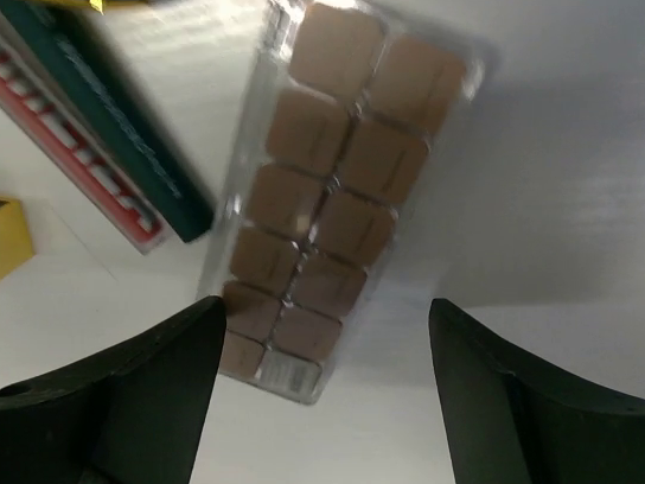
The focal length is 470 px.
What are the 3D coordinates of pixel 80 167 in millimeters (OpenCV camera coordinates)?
(-72, -22, 140)

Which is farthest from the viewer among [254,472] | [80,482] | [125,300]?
[254,472]

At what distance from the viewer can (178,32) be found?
0.124 meters

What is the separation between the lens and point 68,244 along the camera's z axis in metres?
0.166

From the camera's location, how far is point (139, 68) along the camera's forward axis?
0.131 metres

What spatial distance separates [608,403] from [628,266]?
0.273ft

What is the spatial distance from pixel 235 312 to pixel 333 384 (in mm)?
51

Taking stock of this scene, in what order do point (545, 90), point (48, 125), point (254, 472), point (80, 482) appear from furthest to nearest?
1. point (254, 472)
2. point (48, 125)
3. point (545, 90)
4. point (80, 482)

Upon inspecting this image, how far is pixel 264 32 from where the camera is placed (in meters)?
0.120

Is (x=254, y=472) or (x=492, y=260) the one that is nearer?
(x=492, y=260)

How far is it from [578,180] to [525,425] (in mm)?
79

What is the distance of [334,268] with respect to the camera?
5.54 inches

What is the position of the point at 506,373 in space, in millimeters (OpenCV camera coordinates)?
(34, 24, 84)

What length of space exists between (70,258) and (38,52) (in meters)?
0.073

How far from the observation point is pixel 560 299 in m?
0.141

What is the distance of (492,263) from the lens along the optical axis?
0.140 metres

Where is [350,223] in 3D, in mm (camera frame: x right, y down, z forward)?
(8, -5, 132)

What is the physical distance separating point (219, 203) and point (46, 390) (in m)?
0.080

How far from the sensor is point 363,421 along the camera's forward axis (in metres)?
0.183

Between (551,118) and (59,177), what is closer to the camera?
(551,118)

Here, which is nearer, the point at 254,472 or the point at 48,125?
the point at 48,125

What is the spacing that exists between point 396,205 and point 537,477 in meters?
0.076

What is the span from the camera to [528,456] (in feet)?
0.225
